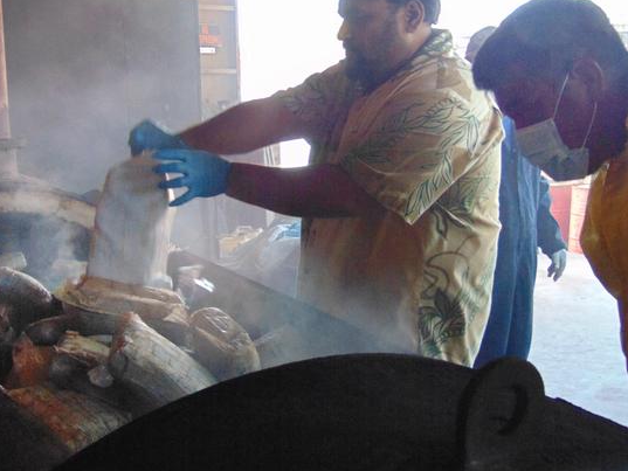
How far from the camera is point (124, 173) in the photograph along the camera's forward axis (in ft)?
5.28

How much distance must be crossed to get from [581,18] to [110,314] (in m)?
1.17

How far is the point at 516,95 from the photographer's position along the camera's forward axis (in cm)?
148

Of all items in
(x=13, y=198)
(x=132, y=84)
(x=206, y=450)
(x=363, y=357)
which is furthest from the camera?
(x=132, y=84)

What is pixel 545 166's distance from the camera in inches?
62.7

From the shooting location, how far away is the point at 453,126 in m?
1.61

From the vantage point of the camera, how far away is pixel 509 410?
609 millimetres

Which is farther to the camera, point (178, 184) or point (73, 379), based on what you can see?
point (178, 184)

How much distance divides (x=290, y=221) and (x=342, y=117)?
11.7 feet

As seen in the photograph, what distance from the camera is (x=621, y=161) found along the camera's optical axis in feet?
4.46

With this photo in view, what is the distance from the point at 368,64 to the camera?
1.88 metres

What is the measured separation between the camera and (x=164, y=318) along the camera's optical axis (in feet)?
4.92

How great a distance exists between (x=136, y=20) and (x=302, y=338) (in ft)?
12.5

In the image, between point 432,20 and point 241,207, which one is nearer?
point 432,20

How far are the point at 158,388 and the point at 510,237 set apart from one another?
188cm

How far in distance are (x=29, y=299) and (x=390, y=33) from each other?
1148 mm

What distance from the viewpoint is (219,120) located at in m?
2.16

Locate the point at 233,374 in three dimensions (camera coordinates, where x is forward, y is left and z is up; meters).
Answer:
(1.35, 0.16, -0.28)

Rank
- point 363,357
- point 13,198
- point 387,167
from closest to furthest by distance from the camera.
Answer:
point 363,357 → point 387,167 → point 13,198

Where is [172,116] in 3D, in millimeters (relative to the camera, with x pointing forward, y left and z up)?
(4971, 1037, 875)

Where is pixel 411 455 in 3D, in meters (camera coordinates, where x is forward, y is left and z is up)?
(0.60, -0.08, -0.19)

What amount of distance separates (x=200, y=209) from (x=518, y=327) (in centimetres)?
280

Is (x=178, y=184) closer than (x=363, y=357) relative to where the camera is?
No
